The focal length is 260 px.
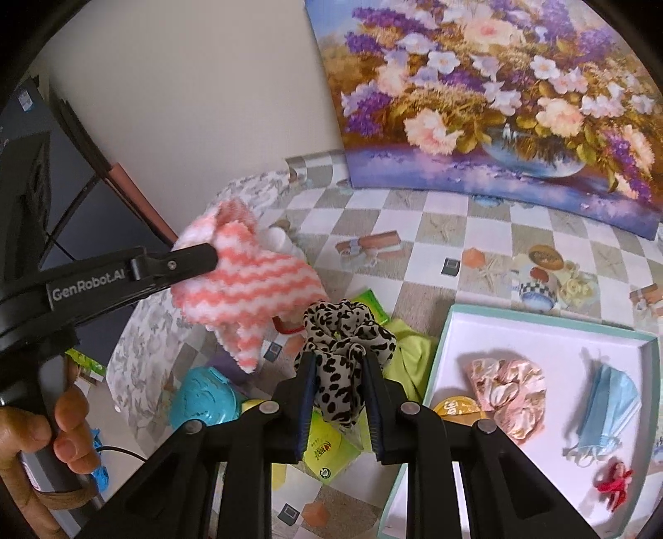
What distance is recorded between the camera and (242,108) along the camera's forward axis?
0.482 meters

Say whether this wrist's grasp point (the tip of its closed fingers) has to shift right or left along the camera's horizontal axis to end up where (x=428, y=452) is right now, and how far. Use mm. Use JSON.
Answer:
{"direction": "right", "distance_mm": 24}

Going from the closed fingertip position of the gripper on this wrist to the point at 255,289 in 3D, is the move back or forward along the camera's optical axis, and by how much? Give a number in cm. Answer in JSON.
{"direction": "forward", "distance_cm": 3.4}

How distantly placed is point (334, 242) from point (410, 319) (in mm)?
172

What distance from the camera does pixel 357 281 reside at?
1.071 feet

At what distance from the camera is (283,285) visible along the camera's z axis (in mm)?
174

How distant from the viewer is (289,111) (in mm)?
460

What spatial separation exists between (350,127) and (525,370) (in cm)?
41.2

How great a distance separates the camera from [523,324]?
20.6 cm

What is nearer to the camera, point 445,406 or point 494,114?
point 445,406

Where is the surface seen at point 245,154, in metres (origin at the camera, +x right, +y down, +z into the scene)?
(-0.259, -0.393, 0.617)

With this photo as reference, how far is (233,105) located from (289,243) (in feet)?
1.719

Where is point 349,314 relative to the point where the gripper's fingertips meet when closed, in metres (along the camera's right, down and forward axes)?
(0.007, -0.023, 0.029)

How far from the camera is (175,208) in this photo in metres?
1.093

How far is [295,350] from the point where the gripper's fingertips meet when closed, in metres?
0.184

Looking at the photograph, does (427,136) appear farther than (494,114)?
Yes

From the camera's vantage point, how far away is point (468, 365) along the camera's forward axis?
0.675 ft

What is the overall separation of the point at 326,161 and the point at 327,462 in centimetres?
50.7

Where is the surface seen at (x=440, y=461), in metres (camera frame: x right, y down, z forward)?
(0.028, 0.045, 0.053)

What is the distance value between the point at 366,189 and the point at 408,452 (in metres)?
0.431

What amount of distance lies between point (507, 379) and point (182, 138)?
1.020 metres

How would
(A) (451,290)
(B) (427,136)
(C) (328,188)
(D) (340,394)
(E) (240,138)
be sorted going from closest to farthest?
(D) (340,394) → (A) (451,290) → (B) (427,136) → (C) (328,188) → (E) (240,138)

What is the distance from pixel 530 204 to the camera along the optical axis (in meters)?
0.286

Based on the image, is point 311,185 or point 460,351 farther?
point 311,185

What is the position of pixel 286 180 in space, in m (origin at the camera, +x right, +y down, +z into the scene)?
(-0.117, -0.266, 0.555)

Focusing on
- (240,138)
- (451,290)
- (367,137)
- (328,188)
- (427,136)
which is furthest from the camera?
(240,138)

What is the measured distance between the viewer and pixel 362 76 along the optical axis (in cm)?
28.1
